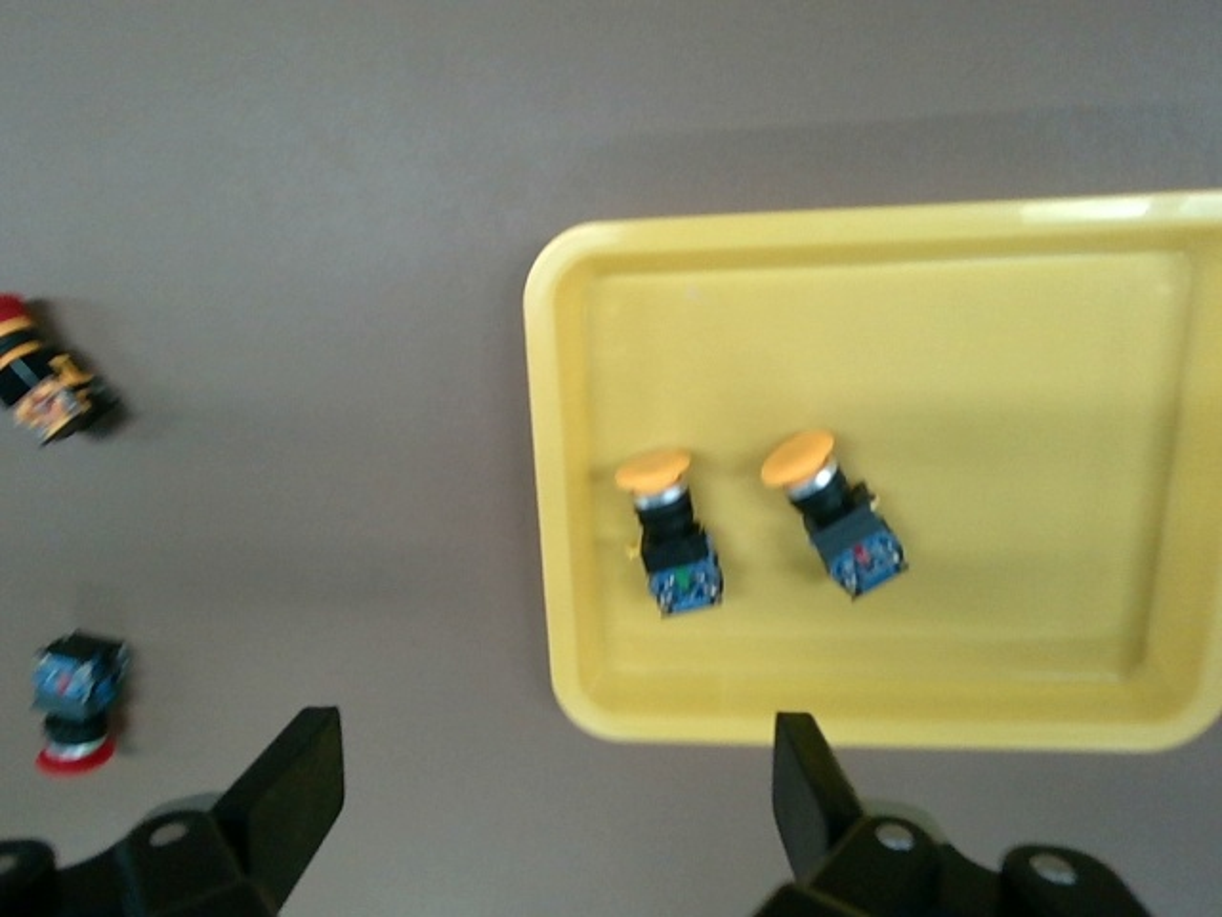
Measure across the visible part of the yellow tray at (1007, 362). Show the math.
Real span ~ 26.5 cm
Edge pixels: (873, 211), (873, 744)
Span in the image = 744 - 211 = 533 px
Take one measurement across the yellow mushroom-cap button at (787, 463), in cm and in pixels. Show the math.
Real span ~ 3.6 cm
Edge pixels: (762, 476), (832, 441)
Span in the image = sqrt((832 - 762)**2 + (476 - 441)**2) = 78 px
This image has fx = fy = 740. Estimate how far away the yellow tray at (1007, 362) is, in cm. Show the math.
Depth = focal length * real span / span in the image = 740 * 26.5 / 533 = 36.8 cm
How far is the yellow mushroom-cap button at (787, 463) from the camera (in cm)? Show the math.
Depth = focal length * real span / span in the image = 740 * 3.6 / 78 = 34.2 cm
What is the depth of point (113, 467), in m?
0.422
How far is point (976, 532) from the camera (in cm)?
37.6
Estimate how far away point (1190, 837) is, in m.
0.406
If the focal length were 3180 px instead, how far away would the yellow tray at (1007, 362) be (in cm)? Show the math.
Depth = focal length * real span / span in the image = 3180 * 26.5 / 533 = 158.1 cm
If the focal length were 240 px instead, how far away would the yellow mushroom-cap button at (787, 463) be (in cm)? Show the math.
Depth = focal length * real span / span in the image = 240 * 3.6 / 78 = 11.1 cm
